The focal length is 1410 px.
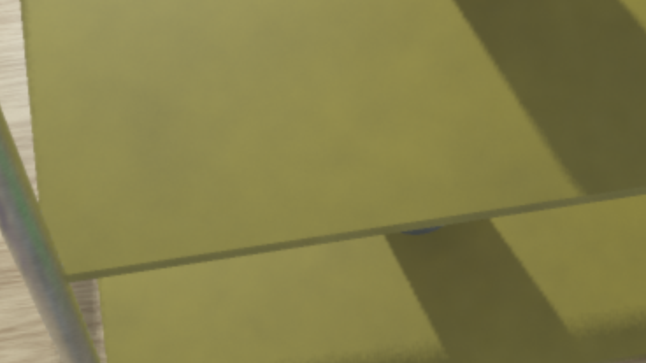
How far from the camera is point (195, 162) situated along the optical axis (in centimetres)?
46.7

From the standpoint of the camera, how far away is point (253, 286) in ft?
2.21

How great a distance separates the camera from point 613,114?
47.8 cm

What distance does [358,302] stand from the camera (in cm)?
67.1

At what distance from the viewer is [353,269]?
2.224 ft

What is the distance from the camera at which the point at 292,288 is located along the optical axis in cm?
67.3
